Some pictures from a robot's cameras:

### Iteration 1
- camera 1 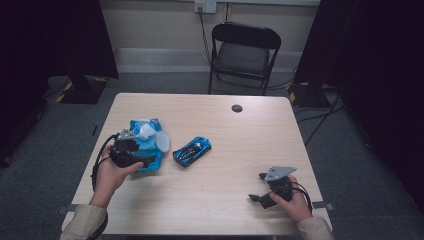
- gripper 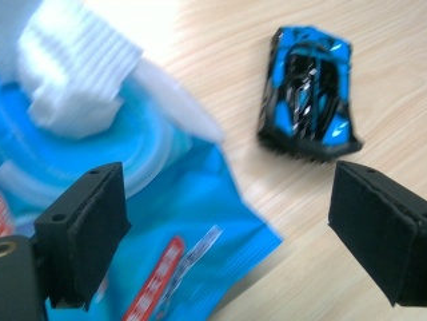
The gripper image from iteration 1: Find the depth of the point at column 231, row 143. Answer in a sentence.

Judging by eye, the point at column 231, row 143 is 225 mm from the camera.


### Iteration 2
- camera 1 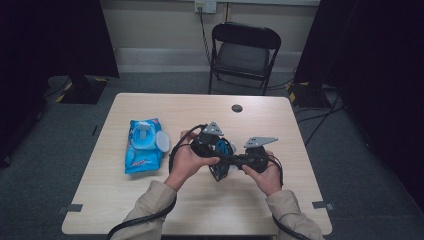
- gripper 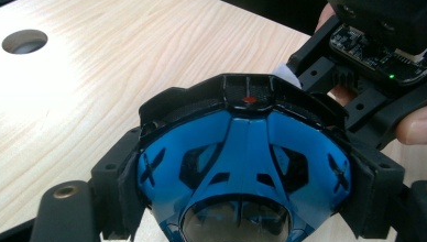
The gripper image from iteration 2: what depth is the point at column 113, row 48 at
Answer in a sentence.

The estimated depth of the point at column 113, row 48 from the camera is 310 mm.

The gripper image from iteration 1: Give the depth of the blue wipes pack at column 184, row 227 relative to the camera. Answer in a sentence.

The range from the camera to the blue wipes pack at column 184, row 227 is 149 mm.

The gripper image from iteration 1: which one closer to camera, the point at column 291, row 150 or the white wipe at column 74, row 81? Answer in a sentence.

Of the point at column 291, row 150 and the white wipe at column 74, row 81, the camera is closer to the white wipe at column 74, row 81.

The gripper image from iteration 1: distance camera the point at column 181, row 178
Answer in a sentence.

The point at column 181, row 178 lies at roughly 154 mm from the camera.

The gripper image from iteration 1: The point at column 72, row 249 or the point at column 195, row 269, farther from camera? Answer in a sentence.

Of the pair the point at column 72, row 249 and the point at column 195, row 269, the one farther out is the point at column 195, row 269.

